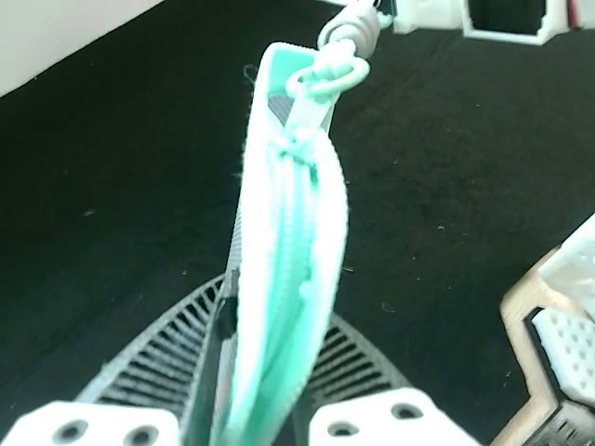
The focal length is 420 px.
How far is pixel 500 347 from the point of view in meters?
0.32

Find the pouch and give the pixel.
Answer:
(293, 242)

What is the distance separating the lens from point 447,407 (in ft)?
0.97

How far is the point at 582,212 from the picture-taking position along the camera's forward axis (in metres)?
0.37

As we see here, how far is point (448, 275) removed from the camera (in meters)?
0.35

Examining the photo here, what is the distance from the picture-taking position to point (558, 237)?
35.7 cm

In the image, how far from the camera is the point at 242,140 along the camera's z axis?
482 mm

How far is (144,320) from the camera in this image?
0.35 m

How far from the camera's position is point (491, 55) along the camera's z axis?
0.51m
